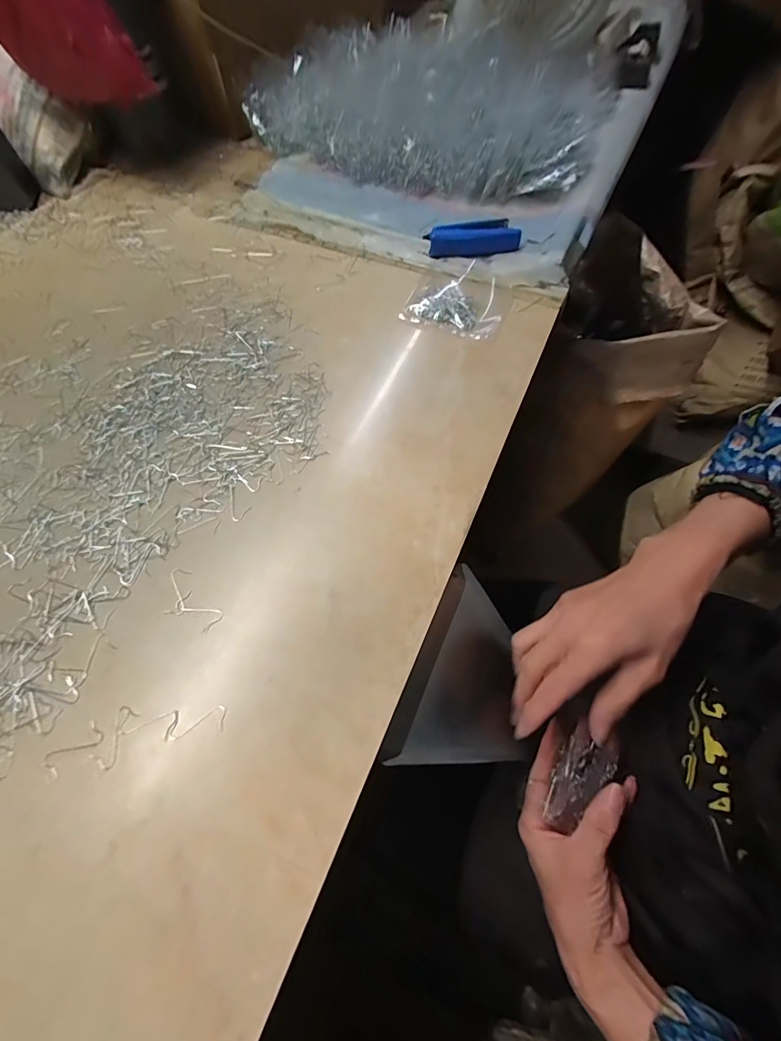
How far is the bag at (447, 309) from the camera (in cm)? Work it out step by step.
Edge pixels: (412, 294), (503, 315)
Real span ≈ 9.7 cm
Apparent span = √((503 - 412)² + (315 - 294)²) = 93 px
Focal length ≈ 420 px
Depth = focal length × real span / apparent span = 420 × 9.7 / 93 = 43.8 cm
